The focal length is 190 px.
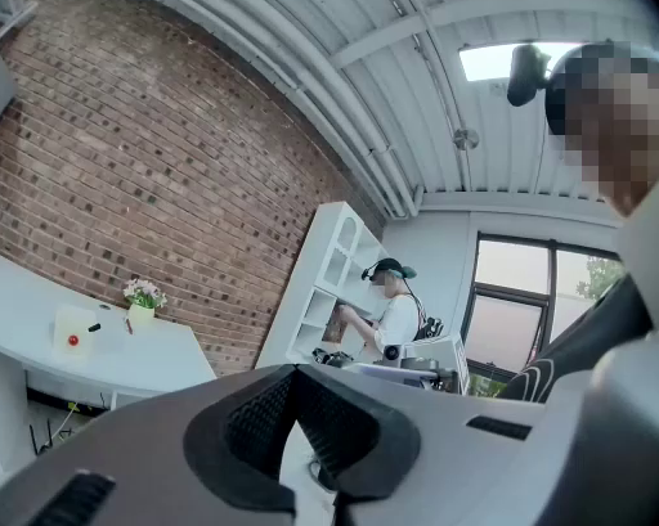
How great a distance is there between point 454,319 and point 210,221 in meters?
2.288

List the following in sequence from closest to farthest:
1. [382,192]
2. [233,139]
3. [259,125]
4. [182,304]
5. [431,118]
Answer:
[182,304]
[233,139]
[259,125]
[431,118]
[382,192]

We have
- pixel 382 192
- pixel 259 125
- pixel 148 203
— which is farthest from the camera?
pixel 382 192

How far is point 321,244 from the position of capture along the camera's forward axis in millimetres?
1374

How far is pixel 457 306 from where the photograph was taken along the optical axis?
185.2 centimetres

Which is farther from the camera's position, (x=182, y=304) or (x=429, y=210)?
(x=429, y=210)

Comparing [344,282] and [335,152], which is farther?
[335,152]

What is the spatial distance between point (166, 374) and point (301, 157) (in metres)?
1.632

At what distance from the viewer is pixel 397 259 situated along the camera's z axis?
2.409 metres

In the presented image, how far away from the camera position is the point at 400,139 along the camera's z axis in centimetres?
182.7

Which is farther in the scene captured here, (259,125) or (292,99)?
(292,99)

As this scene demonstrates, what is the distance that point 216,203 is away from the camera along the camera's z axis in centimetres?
100.6

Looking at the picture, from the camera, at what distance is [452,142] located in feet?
5.374

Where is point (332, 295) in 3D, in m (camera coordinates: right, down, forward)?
(0.026, 0.236, 1.417)

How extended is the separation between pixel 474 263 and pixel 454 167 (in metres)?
1.061

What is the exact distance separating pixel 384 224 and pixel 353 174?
924 mm

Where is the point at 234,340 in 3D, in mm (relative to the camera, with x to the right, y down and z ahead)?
(-640, 538, 1178)

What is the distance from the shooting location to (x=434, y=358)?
0.604 feet

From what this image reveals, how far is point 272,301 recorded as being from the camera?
139.0cm

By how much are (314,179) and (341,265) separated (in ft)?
2.548

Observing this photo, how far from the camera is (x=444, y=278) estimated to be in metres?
2.035

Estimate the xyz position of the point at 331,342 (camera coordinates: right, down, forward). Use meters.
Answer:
(0.033, 0.822, 1.921)

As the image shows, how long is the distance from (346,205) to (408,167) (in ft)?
4.298
